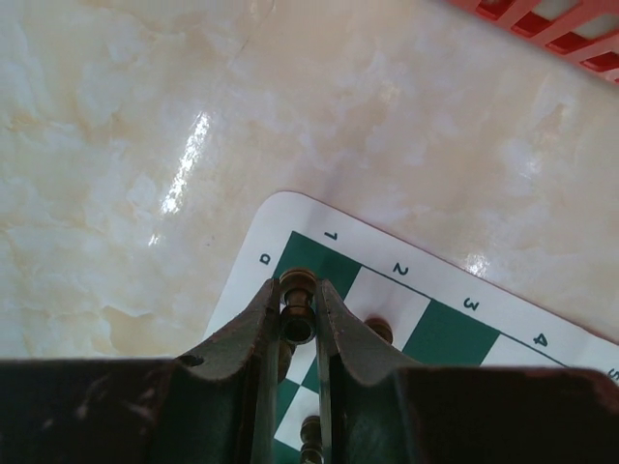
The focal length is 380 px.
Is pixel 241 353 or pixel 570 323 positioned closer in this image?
pixel 241 353

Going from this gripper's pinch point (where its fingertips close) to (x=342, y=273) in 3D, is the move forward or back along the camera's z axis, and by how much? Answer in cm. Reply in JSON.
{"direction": "forward", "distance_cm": 3.6}

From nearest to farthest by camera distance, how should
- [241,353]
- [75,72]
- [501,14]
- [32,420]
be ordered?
1. [32,420]
2. [241,353]
3. [501,14]
4. [75,72]

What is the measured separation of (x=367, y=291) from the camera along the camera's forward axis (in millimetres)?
185

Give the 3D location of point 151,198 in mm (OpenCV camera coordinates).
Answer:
(-80, -19, 192)

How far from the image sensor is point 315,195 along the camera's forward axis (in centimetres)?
18.0

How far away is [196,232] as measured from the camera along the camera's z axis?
192mm

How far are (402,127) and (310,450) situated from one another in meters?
0.158

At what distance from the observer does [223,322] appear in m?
0.199

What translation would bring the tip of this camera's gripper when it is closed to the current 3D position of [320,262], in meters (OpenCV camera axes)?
(0.009, -0.007, 0.037)

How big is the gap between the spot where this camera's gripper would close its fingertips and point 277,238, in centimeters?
4.3

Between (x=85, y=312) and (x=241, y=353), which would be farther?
(x=85, y=312)

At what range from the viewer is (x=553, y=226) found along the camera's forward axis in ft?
0.555

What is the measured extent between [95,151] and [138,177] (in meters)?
0.026

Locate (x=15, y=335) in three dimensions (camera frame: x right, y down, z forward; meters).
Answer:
(-0.172, 0.059, 0.219)

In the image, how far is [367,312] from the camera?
18.7 centimetres

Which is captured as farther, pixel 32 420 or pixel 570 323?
pixel 570 323

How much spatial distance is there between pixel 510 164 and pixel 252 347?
0.143 m

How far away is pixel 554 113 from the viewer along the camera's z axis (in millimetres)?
160

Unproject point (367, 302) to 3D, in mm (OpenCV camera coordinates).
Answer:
(28, 33, 186)

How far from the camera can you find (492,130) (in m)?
0.165

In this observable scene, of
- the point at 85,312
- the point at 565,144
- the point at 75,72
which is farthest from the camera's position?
the point at 85,312

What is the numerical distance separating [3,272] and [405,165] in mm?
227

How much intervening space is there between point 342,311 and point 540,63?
0.138m

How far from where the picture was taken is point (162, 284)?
0.656 feet

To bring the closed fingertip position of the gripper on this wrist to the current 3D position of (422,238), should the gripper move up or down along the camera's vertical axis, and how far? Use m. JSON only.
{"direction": "up", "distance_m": 0.019}

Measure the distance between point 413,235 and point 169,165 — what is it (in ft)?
0.404
